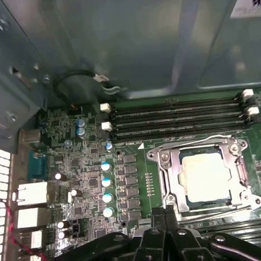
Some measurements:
Operator: How wide is the cpu at [205, 175], so I know how far to open the claw?
Robot: ~4.8cm
